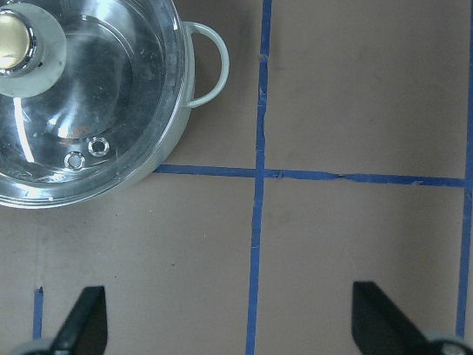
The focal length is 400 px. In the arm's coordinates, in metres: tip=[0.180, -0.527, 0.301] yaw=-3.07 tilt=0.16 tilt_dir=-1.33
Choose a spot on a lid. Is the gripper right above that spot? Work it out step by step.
Lid: at (50, 50)
Where the gripper would land: (215, 213)
Gap right in the picture ≈ -0.120 m
Gap up in the picture ≈ 0.139 m
Picture right, in the arm's axes = (cos(yaw), sin(yaw)) = (cos(-3.07), sin(-3.07)) = (-0.997, -0.072)
Picture up, in the arm's axes = (-sin(yaw), cos(yaw)) = (0.072, -0.997)
Move = gap right × picture right + gap up × picture up = -0.120 × (-0.997, -0.072) + 0.139 × (0.072, -0.997) = (0.130, -0.130) m
Goal = tip + move = (0.180, -0.527) + (0.130, -0.130) = (0.310, -0.657) m
Length of the move = √(0.130² + (-0.130)²) = 0.184 m
Lined up (within 0.02 m)? 0.184 ≥ 0.02, so no
